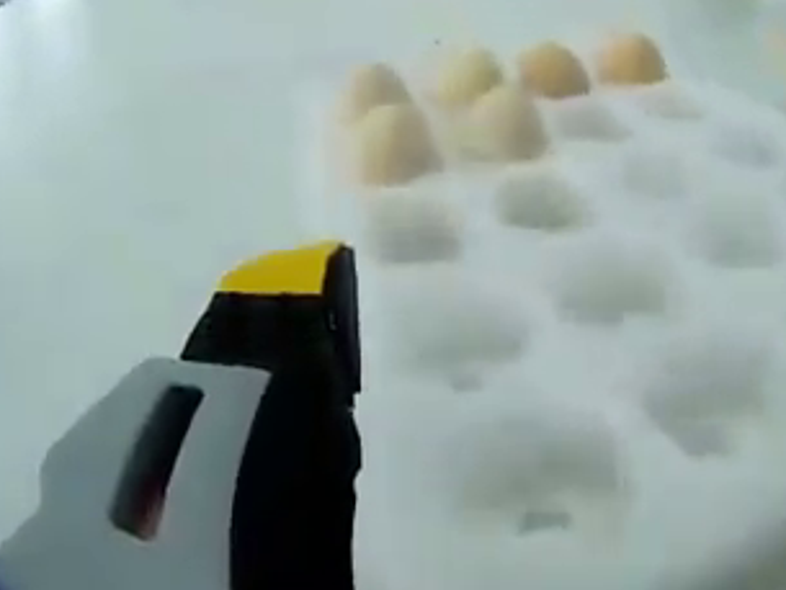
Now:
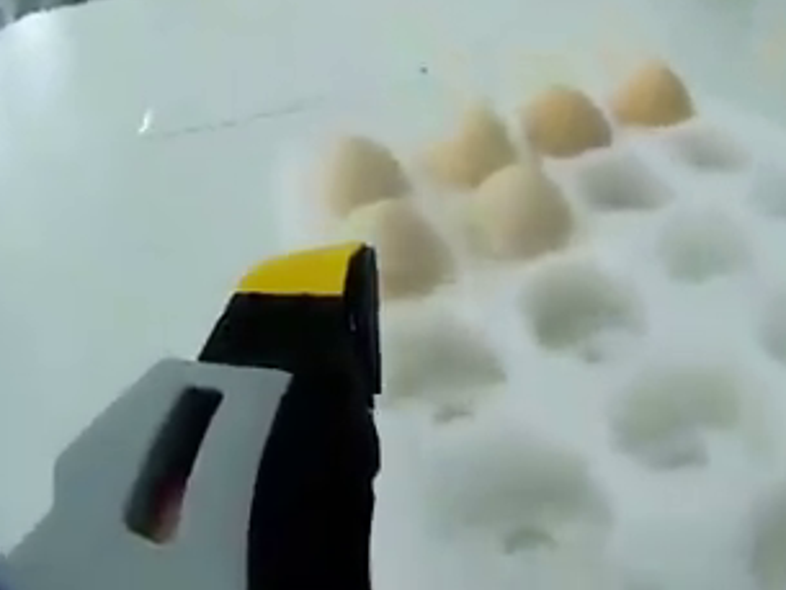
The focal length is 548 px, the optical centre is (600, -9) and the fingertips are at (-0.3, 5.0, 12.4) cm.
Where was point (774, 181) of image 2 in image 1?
[725, 135]
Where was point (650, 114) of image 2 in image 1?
[630, 74]
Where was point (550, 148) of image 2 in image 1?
[537, 91]
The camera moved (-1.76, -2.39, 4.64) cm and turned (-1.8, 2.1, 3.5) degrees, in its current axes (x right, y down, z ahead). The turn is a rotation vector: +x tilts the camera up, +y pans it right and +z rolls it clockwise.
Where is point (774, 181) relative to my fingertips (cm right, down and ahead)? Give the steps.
Same point in image 1: (725, 135)
Lens distortion: too large to triangulate
Estimated depth ≈ 21.9 cm
Right of the camera ≈ 7.5 cm
Down from the camera ≈ 8.3 cm
Offset = (right, down, depth) − fingertips = (7.5, 8.3, 21.9) − (-0.3, 5.0, 12.4) = (7.8, 3.3, 9.5) cm
If I closed now, would that point be between the fingertips? no
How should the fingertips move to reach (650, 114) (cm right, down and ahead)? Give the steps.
Same point in image 1: (630, 74)
Lens distortion: small
Without the rotation = (630, 74) rotated by (1.8, -2.1, -3.5) degrees = (614, 55)
Shift in y = 55 − 114 = -59 px
Pixels from centre = 55 − (-9) = 64 px
Depth = (focal length × move down − pixels from centre × move ahead) ÷ shift = (548 × (-2.39) − 64 × 4.64) ÷ (-59) = (-1309.72 − 296.96) ÷ (-59) = -1606.68 ÷ (-59) = 27.2 cm
Right of the camera ≈ 2.5 cm
Down from the camera ≈ 6.3 cm
Offset = (right, down, depth) − fingertips = (2.5, 6.3, 27.2) − (-0.3, 5.0, 12.4) = (2.8, 1.3, 14.8) cm
If I closed now, would that point be between the fingertips? no
